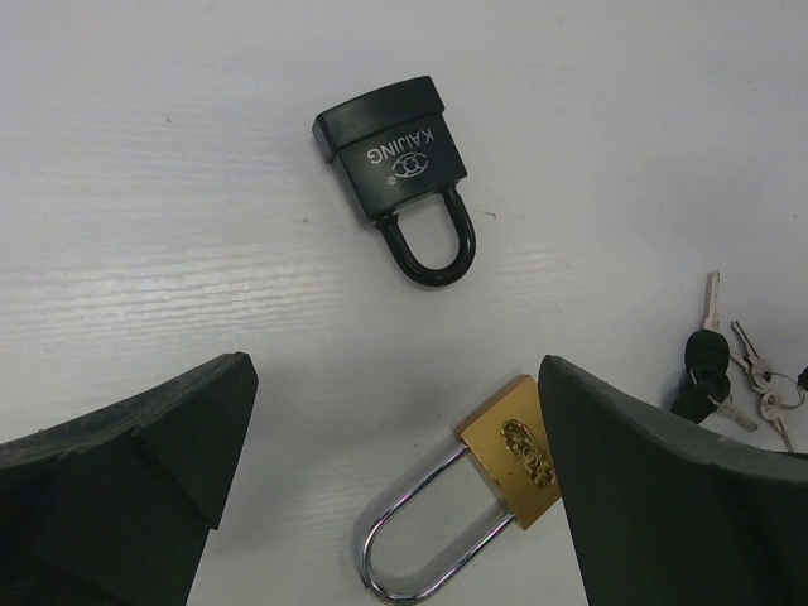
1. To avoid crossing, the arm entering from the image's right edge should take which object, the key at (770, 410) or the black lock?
the key
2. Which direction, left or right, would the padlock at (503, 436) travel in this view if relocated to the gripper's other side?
left
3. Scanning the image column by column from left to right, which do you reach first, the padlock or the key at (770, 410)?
the padlock
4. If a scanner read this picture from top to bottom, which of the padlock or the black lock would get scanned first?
the black lock
